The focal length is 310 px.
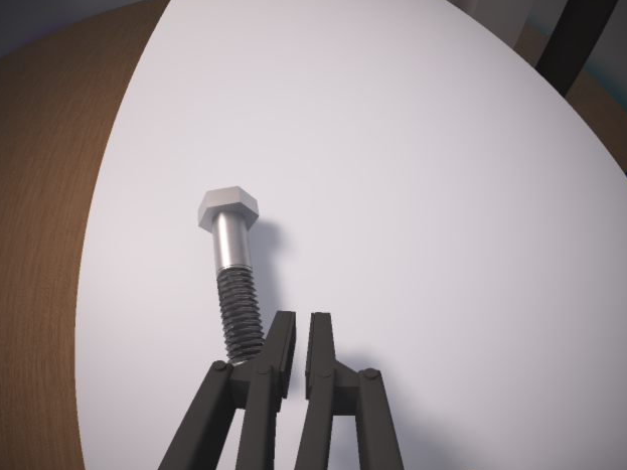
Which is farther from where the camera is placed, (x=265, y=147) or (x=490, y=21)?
(x=490, y=21)

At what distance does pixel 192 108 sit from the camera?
0.251 m

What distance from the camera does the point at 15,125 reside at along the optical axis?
5.020ft

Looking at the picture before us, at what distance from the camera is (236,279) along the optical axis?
14.8 centimetres

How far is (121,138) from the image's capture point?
9.04 inches

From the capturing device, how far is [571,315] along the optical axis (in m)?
0.167

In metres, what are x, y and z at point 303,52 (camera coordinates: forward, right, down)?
(0.311, -0.012, -0.203)

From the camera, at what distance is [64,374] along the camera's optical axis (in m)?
0.820

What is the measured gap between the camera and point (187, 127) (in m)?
0.237

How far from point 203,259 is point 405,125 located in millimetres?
195

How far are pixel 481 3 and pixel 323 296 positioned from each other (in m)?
1.917

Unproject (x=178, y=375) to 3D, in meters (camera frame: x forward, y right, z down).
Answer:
(0.143, -0.071, 0.073)

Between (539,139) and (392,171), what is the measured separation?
0.201 meters

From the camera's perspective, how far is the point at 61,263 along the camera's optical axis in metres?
1.042

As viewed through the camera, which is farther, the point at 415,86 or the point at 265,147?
the point at 415,86

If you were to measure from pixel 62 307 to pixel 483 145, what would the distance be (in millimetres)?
1396

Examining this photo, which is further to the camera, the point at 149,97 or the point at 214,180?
the point at 149,97
